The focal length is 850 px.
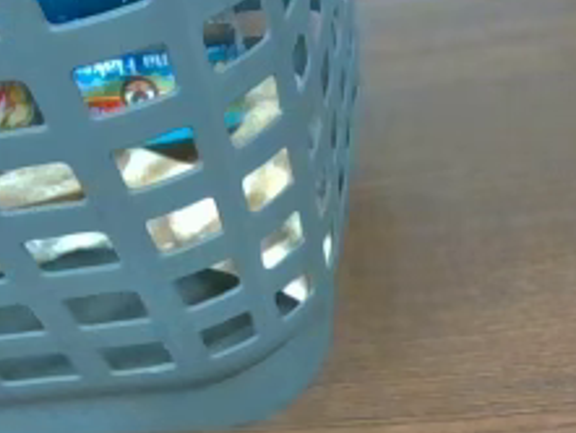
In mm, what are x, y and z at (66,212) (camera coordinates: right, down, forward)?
(-54, 0, 233)

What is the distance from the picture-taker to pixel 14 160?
22.0 centimetres

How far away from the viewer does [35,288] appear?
0.835ft

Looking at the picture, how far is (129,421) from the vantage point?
312mm

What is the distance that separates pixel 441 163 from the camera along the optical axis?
0.413 m

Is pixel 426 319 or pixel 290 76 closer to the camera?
pixel 290 76

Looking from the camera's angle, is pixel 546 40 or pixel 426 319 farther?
pixel 546 40

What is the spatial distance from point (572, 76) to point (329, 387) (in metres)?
0.240

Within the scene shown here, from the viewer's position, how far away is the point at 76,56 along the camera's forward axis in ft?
0.663

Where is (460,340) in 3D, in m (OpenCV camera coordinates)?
(0.066, 0.047, 0.316)

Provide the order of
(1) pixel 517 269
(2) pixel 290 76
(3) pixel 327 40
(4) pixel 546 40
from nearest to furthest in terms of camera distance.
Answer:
(2) pixel 290 76, (3) pixel 327 40, (1) pixel 517 269, (4) pixel 546 40

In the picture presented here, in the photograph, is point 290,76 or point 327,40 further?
point 327,40

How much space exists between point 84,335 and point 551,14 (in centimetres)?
36.9

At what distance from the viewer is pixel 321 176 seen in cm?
29.9

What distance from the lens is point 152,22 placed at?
0.200 meters

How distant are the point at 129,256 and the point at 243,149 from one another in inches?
1.72

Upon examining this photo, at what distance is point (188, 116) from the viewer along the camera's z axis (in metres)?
0.219

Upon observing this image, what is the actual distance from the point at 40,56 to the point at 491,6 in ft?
1.298

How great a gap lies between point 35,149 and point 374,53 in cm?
33.5

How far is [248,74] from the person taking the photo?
22.6 centimetres

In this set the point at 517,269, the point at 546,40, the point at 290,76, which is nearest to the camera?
the point at 290,76

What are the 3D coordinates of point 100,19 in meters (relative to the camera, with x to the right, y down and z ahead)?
(-0.038, -0.041, 0.198)

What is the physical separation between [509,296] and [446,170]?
0.097m
